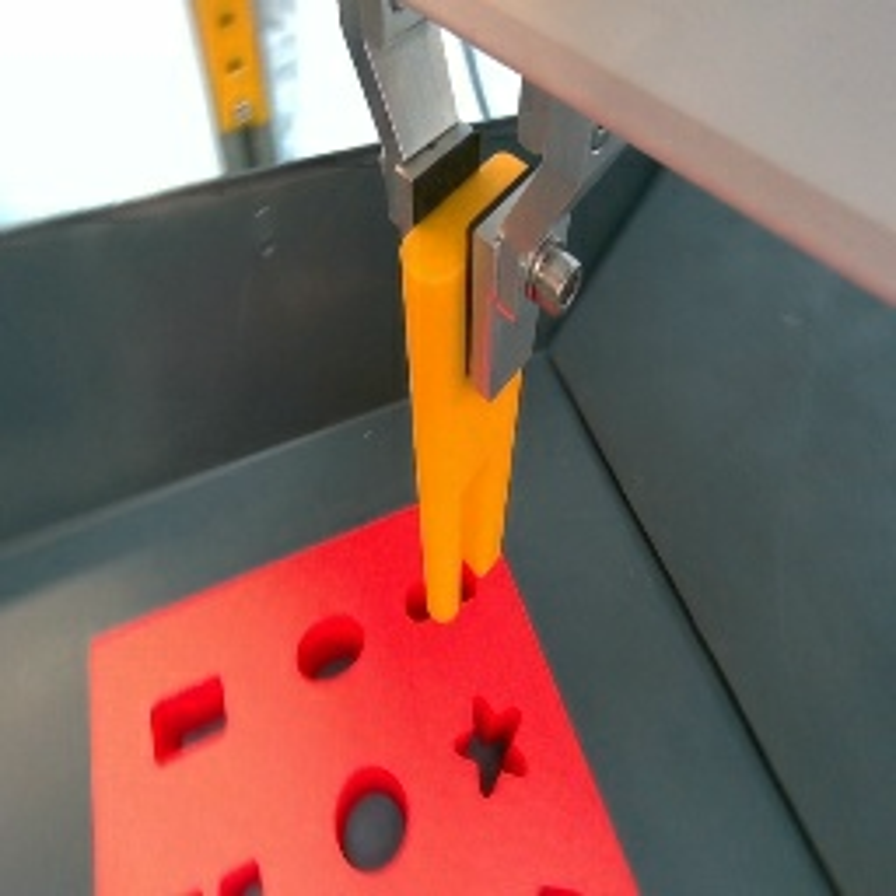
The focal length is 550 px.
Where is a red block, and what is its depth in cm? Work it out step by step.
Position in the image: (239, 726)
Opposite edges: (92, 703), (558, 703)
Apparent size = 558 - 92 = 466 px
Physical size ~ 23.9 cm
Depth = focal length * physical size / apparent size = 550 * 23.9 / 466 = 28.2 cm
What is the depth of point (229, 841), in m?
0.250
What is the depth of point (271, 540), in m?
0.375
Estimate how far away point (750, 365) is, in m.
0.358
